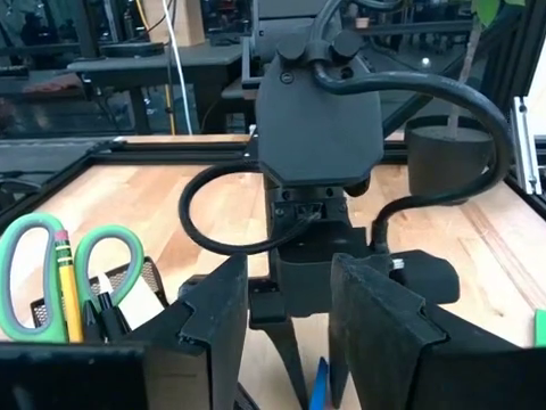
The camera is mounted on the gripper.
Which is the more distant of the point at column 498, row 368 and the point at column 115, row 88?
the point at column 115, row 88
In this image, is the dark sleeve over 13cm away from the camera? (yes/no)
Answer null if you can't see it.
null
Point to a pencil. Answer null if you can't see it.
column 65, row 284
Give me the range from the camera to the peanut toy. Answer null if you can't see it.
null
